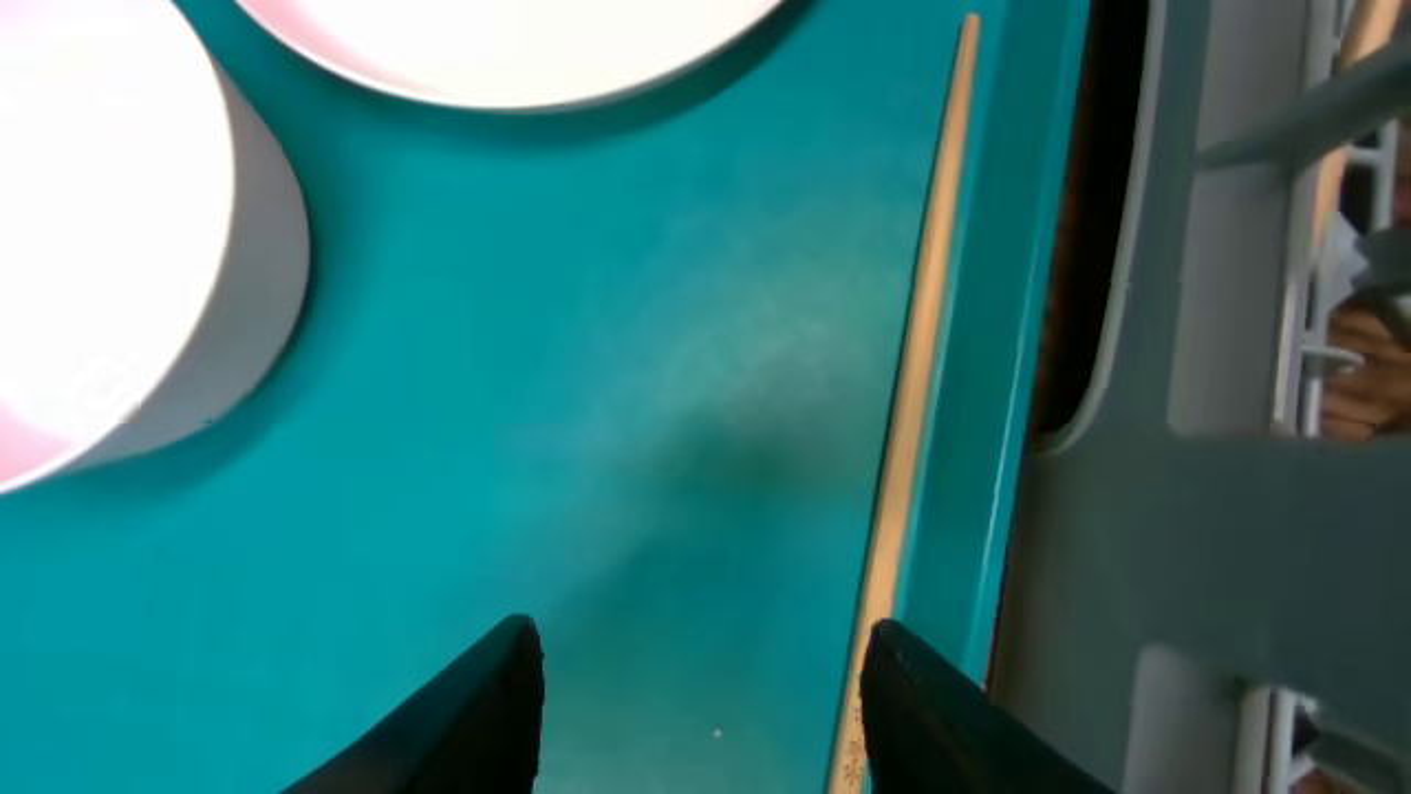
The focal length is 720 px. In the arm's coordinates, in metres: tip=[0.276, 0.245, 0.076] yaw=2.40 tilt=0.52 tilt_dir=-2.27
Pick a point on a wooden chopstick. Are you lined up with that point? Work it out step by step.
Wooden chopstick: pixel (916, 376)
Where the gripper would land: (707, 565)
Gap right in the picture: about 0.052 m
Gap up in the picture: about 0.047 m
Picture right, in the arm's axes = (cos(yaw), sin(yaw)) = (cos(2.40), sin(2.40)) = (-0.737, 0.675)
Picture up, in the arm's axes = (-sin(yaw), cos(yaw)) = (-0.675, -0.737)
Move = gap right * picture right + gap up * picture up = 0.052 * (-0.737, 0.675) + 0.047 * (-0.675, -0.737) = (-0.070, 0.000) m
Goal = tip + move = (0.276, 0.245) + (-0.070, 0.000) = (0.206, 0.245) m
Length of the move = sqrt((-0.070)^2 + 0.000^2) = 0.070 m
Lined up (within 0.02 m)? 0.070 >= 0.02, so no
